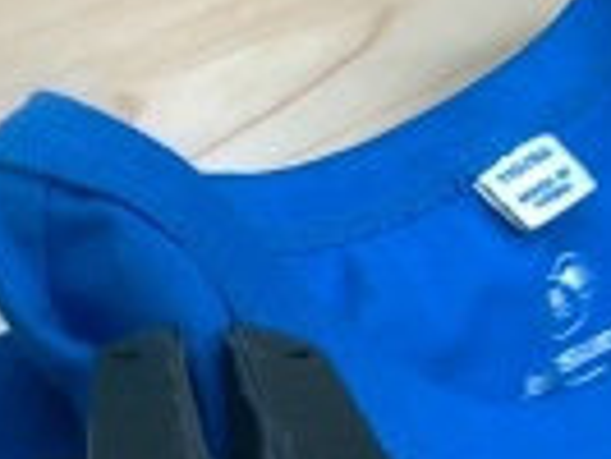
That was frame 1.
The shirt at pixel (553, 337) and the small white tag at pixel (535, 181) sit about 2.5 cm from each other.
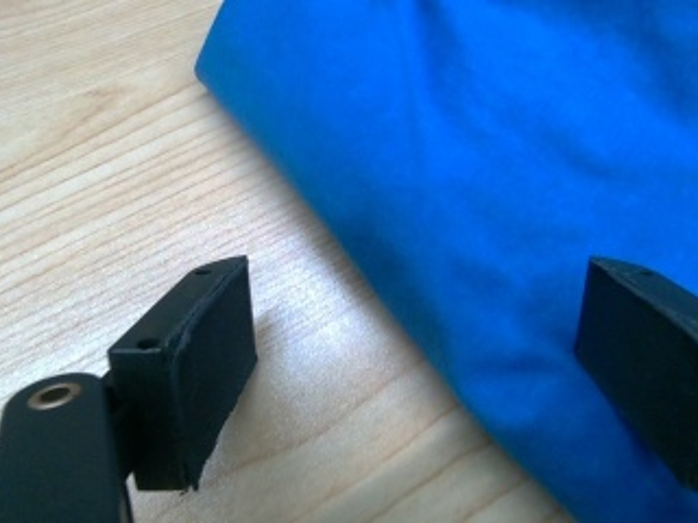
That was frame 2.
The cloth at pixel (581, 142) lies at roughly 11.7 cm from the camera.
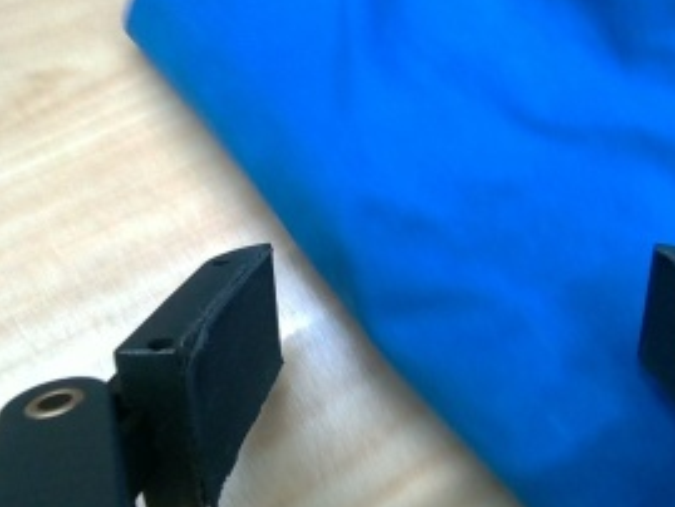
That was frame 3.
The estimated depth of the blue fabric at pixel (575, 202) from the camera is 10.3 cm.
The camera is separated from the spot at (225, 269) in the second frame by 8.5 cm.
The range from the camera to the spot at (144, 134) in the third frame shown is 14.1 cm.
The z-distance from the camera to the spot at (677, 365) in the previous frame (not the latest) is 6.4 cm.
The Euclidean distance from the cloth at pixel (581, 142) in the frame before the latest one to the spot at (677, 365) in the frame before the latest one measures 7.1 cm.
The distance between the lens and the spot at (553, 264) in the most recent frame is 9.6 cm.
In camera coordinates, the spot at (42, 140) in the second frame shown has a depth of 13.1 cm.
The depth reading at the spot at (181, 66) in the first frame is 19.3 cm.
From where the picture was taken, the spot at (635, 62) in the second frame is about 12.8 cm away.
